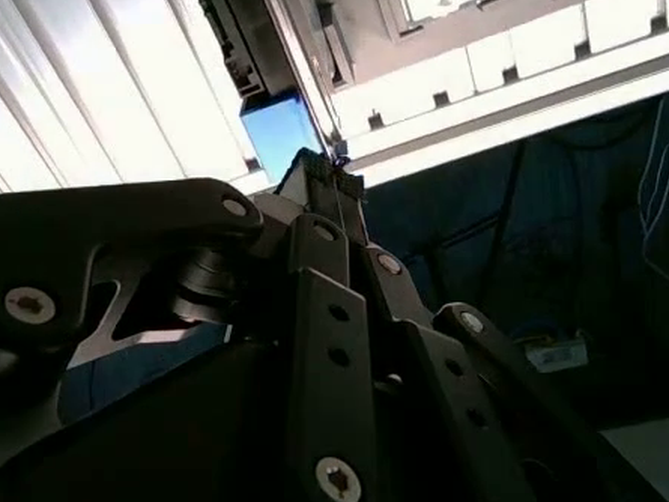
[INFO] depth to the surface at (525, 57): 339 mm.
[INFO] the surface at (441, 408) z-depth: 86 mm.
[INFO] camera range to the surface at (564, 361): 1606 mm.
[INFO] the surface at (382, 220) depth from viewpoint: 1350 mm.
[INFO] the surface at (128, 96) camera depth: 340 mm.
